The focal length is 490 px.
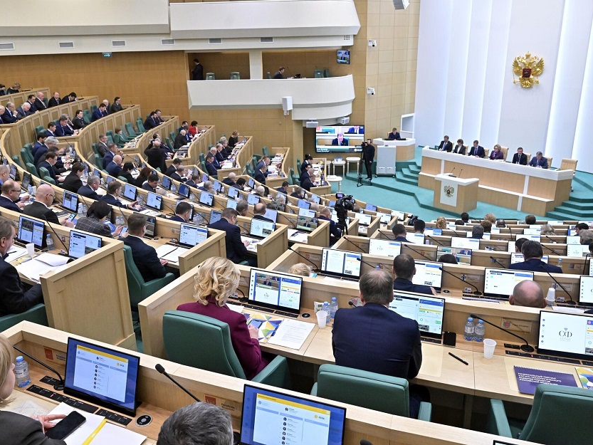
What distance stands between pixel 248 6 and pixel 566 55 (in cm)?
950

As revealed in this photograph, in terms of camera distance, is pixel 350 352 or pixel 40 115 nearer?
pixel 350 352

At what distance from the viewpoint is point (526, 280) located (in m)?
3.76

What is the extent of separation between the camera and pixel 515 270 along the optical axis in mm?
4541

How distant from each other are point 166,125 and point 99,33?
3.66 metres

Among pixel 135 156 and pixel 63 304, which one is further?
pixel 135 156

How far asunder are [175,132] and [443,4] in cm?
1037

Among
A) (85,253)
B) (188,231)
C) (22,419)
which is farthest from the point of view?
(188,231)

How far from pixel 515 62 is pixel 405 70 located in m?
4.04

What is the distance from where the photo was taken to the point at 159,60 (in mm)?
15953

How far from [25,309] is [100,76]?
14.0m

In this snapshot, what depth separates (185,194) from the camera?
8887mm

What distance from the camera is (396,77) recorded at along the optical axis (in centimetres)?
1805

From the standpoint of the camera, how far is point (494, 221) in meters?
8.97

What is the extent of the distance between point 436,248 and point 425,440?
3.54m

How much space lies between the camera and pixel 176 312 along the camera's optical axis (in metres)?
2.89

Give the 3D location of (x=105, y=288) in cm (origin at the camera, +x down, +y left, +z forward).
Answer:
(56, 162, 413)

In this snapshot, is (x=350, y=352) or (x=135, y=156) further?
(x=135, y=156)

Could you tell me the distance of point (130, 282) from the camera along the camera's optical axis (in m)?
4.78

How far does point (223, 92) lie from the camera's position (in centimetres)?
1566

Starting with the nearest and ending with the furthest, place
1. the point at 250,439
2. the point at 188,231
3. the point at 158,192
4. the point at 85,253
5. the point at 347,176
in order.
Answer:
the point at 250,439, the point at 85,253, the point at 188,231, the point at 158,192, the point at 347,176

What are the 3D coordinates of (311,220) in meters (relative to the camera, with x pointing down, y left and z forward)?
(-0.03, -0.21, 7.12)

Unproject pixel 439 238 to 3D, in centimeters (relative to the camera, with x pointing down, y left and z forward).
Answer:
(20, -182, 631)
